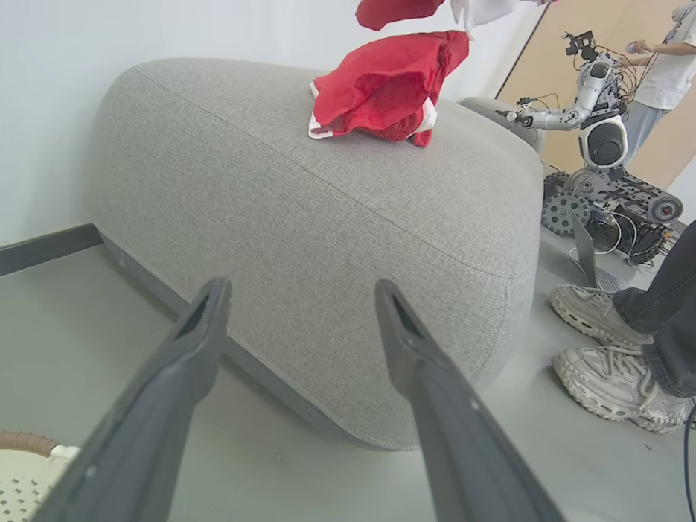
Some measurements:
the clothing located at [378, 89] depth (from camera)	36.9 centimeters.
the smooth grey floor located at [8, 344] depth (from camera)	37.8 centimeters.
lens-to-tan wooden board located at [625, 13] distance	214.8 centimeters.
